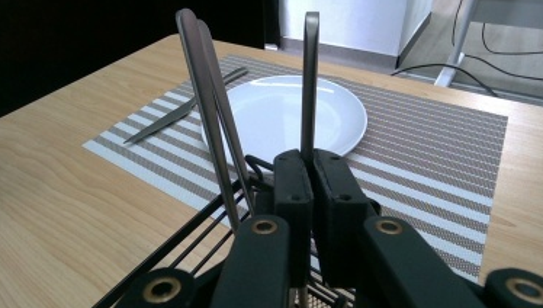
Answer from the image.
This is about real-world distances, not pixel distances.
Between the spot at pixel 465,217 and the spot at pixel 173,131, the distance is 343 mm.
Between the spot at pixel 465,217 and the spot at pixel 179,96, the one closer to the camera is the spot at pixel 465,217.
The distance from the camera to the spot at pixel 12,265 is 286 mm.
The distance from the spot at pixel 257,153 to the spot at pixel 12,265 is 250 mm.
